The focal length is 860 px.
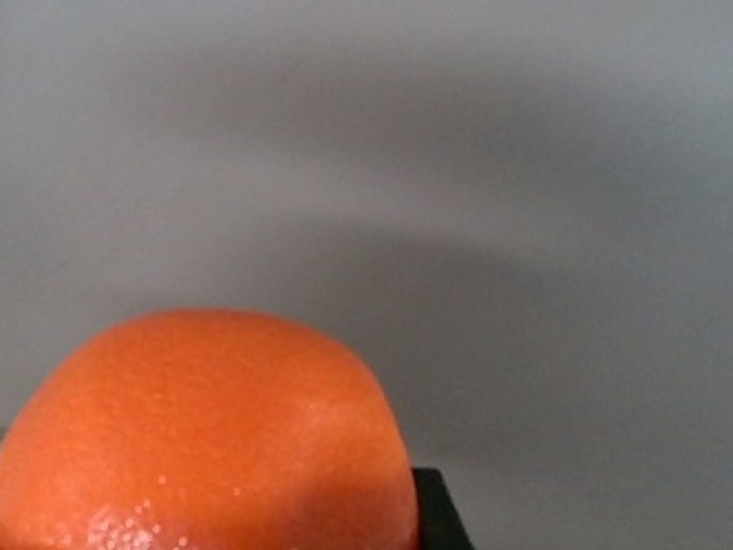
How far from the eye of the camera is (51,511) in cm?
12.1

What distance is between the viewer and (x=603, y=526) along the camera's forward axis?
342 millimetres

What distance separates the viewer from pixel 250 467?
0.411 feet

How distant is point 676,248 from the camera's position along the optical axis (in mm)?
313

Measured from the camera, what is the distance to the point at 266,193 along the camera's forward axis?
290mm

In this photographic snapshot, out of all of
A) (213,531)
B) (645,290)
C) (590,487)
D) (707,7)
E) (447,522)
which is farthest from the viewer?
(590,487)

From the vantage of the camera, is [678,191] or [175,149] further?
[678,191]

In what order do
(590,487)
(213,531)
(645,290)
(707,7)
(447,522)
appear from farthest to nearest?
(590,487)
(645,290)
(707,7)
(447,522)
(213,531)

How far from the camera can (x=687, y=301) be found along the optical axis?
0.319m

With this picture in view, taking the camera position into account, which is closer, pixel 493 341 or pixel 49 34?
pixel 49 34

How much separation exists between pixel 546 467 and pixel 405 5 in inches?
6.92

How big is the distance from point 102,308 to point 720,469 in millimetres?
235

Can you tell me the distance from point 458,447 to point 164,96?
0.165 metres

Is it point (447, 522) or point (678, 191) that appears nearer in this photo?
point (447, 522)

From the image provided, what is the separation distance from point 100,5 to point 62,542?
19.7 cm

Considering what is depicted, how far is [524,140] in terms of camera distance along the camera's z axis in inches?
11.61

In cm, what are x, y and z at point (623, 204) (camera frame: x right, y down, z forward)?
(8.8, -2.5, 30.6)

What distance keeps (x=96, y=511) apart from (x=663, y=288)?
244 mm

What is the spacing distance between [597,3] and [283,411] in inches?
8.17

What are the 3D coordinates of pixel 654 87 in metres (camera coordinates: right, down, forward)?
(0.096, -0.063, 0.295)

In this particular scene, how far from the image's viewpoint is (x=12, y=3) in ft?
0.859

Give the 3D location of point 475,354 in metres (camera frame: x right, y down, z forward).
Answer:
(0.038, 0.028, 0.316)

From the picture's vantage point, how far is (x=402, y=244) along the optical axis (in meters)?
0.301
